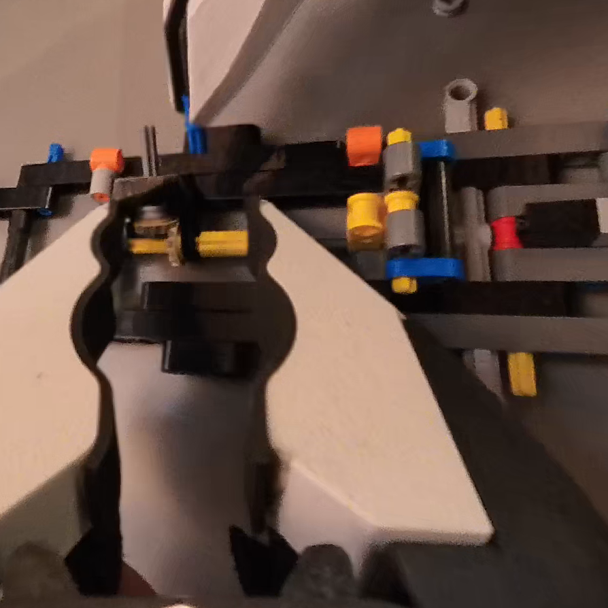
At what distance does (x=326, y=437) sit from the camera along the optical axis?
0.252 feet

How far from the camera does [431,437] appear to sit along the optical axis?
0.080 metres

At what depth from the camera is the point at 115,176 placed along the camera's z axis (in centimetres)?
15.1

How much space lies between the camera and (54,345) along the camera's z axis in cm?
8.2

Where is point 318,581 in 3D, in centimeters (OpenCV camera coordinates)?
(0.0, 2.8, 6.1)

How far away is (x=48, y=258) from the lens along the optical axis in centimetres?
10.0

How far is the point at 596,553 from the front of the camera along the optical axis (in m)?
0.071

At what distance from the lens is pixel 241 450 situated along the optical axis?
145mm

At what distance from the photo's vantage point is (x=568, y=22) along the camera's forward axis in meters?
0.161

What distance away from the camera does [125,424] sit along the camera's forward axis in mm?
149
